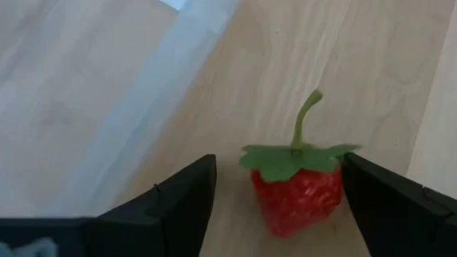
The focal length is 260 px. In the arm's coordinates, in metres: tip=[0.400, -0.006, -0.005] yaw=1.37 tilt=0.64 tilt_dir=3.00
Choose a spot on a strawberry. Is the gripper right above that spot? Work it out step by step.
Strawberry: at (298, 191)
Going straight down, the gripper lands at: (279, 163)
Gap right in the picture ≈ 0.006 m
Gap up in the picture ≈ -0.012 m
Picture right, in the arm's axes = (cos(yaw), sin(yaw)) = (cos(1.37), sin(1.37)) = (0.199, 0.980)
Picture up, in the arm's axes = (-sin(yaw), cos(yaw)) = (-0.980, 0.199)
Move = gap right * picture right + gap up * picture up = 0.006 * (0.199, 0.980) + (-0.012) * (-0.980, 0.199) = (0.013, 0.003) m
New position = tip + move = (0.400, -0.006) + (0.013, 0.003) = (0.413, -0.003) m
Length of the move = sqrt(0.013^2 + 0.003^2) = 0.013 m
Lined up (within 0.02 m)? 0.013 < 0.02, so yes
